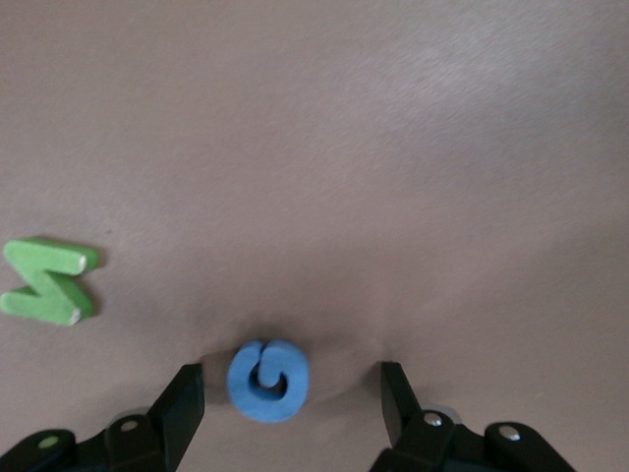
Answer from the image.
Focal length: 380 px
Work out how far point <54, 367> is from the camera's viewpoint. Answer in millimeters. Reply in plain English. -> Along the camera's viewing axis, point <54, 367> is 158mm out.
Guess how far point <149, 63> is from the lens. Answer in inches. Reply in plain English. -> In this image, the depth of point <149, 63> is roughly 5.6in.
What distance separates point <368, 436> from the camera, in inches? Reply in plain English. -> The distance between the lens and point <368, 436> is 6.1in.
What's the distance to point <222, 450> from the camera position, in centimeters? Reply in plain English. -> Looking through the camera, point <222, 450> is about 15.9cm away.
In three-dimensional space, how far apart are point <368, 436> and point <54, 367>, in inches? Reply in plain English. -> The segment joining point <368, 436> and point <54, 367> has a length of 5.3in.
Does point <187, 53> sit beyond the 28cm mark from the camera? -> No
